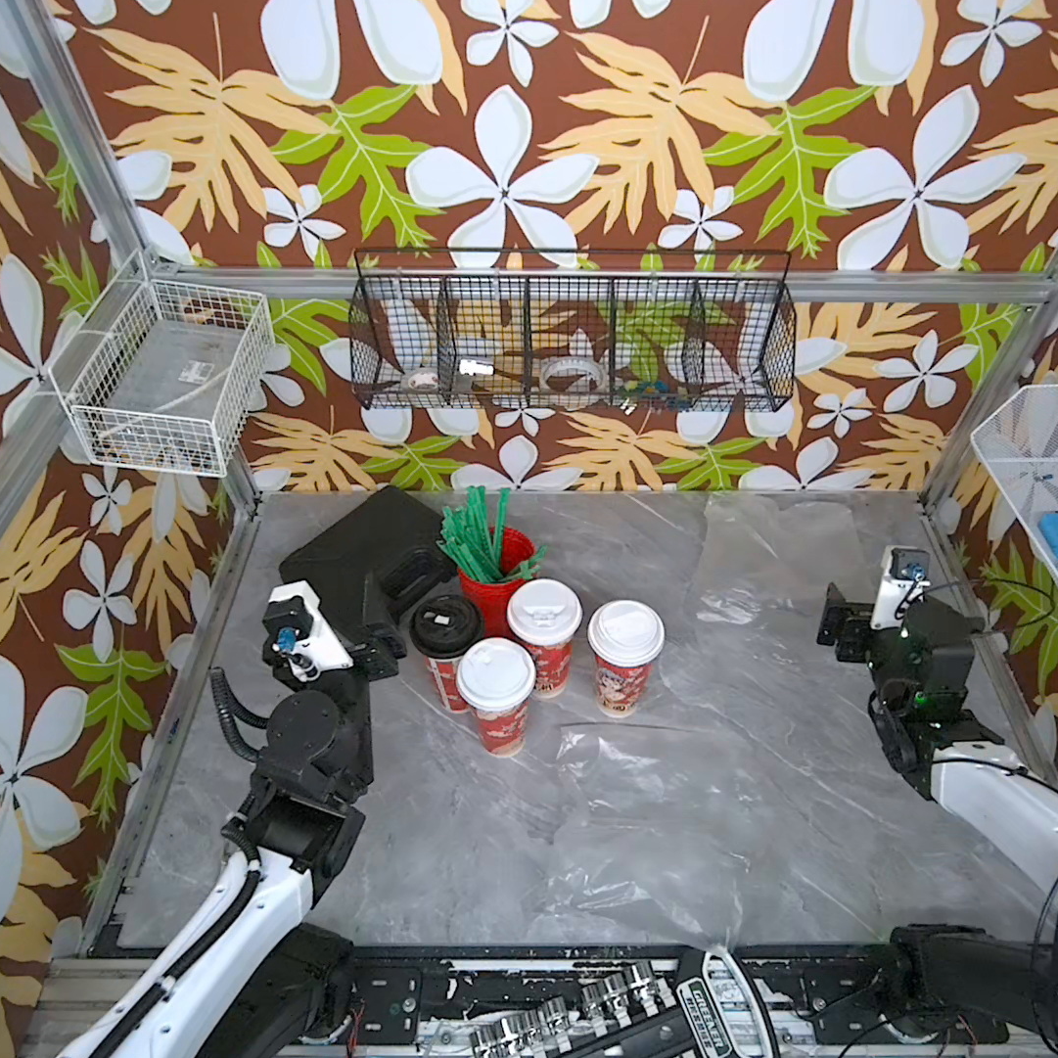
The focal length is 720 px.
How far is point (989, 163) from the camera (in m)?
0.85
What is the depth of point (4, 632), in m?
0.71
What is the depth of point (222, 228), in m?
0.91
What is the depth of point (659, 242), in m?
0.92
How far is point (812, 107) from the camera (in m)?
0.80
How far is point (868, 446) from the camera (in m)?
1.20
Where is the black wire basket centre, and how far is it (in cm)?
(627, 327), 97.7 cm
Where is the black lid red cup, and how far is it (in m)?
(442, 625), 0.849 m
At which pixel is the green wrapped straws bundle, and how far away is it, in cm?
(477, 545), 97.0 cm
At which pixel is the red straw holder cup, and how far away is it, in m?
(515, 545), 0.988 m
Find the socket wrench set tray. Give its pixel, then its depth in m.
(631, 1043), 0.727 m
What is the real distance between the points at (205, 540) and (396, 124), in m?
0.67
